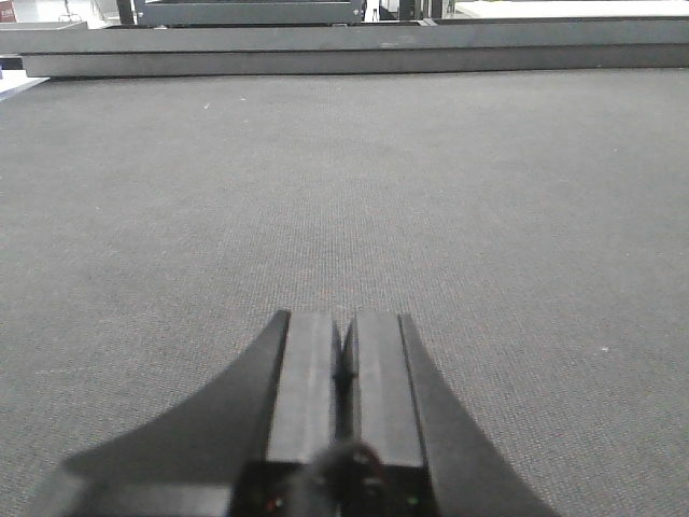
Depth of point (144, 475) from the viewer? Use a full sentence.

Along the camera's viewing axis, point (144, 475) is 61 millimetres out.

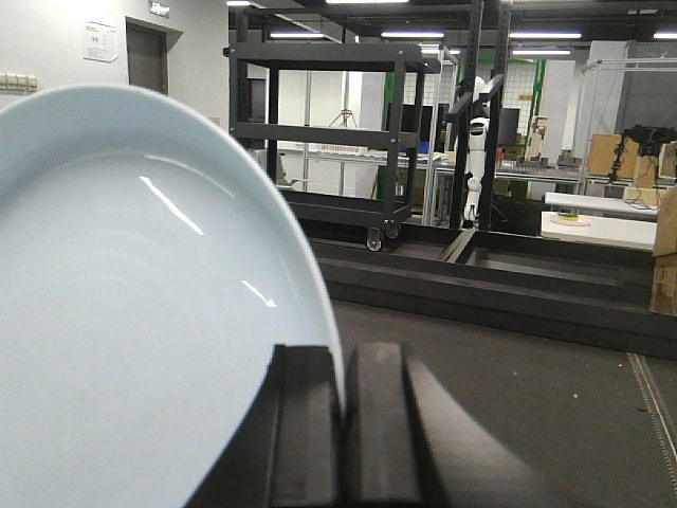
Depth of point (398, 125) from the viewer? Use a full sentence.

Along the camera's viewing axis, point (398, 125) is 1738 millimetres out.

